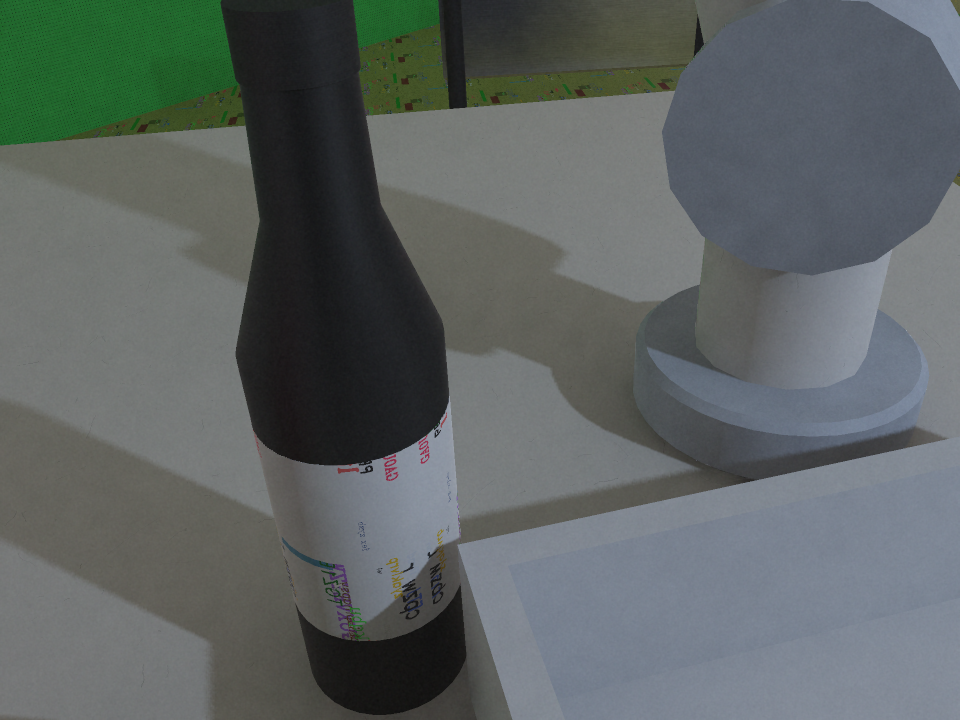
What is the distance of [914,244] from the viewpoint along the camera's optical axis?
576 millimetres

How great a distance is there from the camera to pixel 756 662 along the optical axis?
1.029 ft

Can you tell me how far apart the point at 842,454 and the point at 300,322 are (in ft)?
0.85

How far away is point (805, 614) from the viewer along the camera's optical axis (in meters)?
0.31

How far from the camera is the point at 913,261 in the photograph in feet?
1.83

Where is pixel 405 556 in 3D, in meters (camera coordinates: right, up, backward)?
(-0.023, -0.060, -0.267)

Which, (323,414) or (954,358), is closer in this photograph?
(323,414)

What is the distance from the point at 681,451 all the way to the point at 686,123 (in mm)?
155

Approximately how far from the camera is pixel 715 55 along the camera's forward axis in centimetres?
31.3

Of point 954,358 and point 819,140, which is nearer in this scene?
point 819,140

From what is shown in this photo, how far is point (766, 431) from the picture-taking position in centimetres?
37.6

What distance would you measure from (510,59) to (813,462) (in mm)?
1083

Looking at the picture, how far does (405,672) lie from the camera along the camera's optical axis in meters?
0.30

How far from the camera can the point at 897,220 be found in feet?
1.04

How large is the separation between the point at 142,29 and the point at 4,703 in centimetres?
318.0

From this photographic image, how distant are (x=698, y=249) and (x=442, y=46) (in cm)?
86.0

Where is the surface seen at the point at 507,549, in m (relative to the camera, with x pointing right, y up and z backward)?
(0.008, -0.058, -0.267)

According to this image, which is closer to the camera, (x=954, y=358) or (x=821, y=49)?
(x=821, y=49)

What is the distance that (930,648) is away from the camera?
315 mm

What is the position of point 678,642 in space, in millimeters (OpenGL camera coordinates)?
(69, -98, -304)

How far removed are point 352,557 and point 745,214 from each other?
198mm

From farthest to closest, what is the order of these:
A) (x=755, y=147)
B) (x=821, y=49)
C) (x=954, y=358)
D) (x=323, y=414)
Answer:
1. (x=954, y=358)
2. (x=755, y=147)
3. (x=821, y=49)
4. (x=323, y=414)

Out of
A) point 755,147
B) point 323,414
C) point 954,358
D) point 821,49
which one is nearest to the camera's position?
point 323,414
